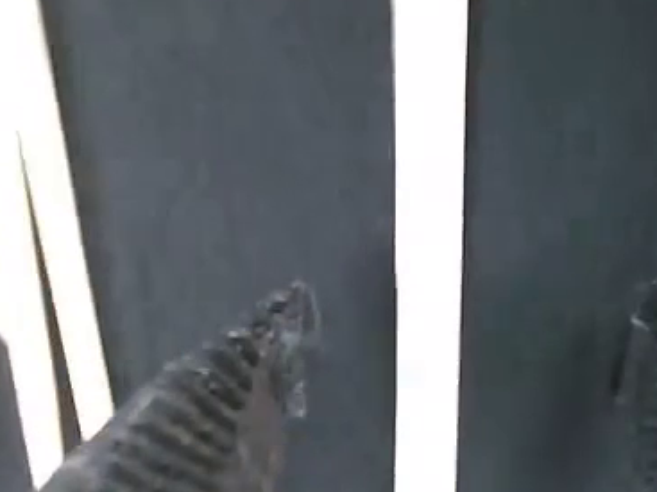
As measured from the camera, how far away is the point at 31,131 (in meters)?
0.131

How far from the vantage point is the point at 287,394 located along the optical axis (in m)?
0.122

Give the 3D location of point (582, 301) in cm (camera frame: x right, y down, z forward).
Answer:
(4.8, 1.1, 15.2)

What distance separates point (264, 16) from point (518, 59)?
4.4 centimetres

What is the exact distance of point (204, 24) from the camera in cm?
13.0

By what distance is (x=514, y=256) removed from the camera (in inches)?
5.80

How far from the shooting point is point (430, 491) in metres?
0.159

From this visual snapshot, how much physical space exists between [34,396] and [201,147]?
5.1cm

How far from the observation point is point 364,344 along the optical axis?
149mm

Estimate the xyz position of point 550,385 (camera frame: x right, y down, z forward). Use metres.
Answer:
(0.043, 0.027, 0.156)

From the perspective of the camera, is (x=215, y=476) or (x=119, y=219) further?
(x=119, y=219)

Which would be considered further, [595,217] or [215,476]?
[595,217]

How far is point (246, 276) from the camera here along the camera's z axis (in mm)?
144

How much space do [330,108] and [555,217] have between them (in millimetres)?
46

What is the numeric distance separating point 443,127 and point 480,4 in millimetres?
21

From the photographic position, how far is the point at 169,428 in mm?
101

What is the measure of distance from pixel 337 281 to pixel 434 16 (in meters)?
0.049

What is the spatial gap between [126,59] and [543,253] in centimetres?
8.0

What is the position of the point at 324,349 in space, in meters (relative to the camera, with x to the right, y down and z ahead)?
(-0.001, 0.019, 0.149)

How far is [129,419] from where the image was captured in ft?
0.337

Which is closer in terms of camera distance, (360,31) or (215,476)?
(215,476)
